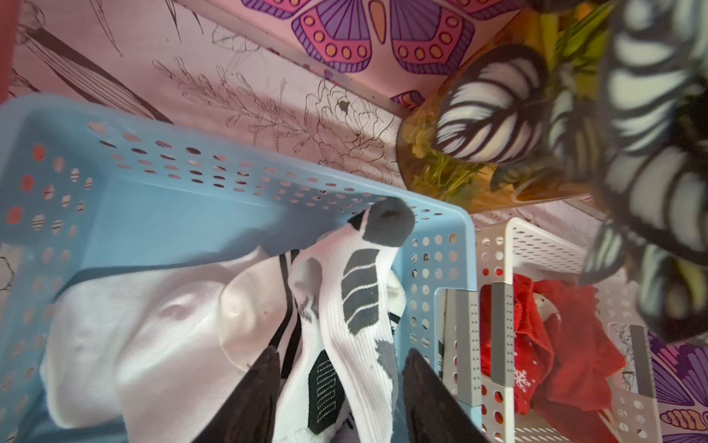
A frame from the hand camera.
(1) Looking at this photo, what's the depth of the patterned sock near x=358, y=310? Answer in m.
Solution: 0.18
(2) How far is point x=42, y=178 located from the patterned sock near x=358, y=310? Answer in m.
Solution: 0.19
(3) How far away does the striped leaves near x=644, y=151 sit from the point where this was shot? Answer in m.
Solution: 0.09
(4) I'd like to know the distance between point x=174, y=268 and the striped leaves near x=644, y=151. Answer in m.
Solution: 0.26
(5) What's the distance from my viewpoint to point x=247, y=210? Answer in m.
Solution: 0.22
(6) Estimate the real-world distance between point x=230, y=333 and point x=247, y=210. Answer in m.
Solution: 0.09
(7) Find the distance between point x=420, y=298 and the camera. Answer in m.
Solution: 0.26
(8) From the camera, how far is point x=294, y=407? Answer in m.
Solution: 0.14
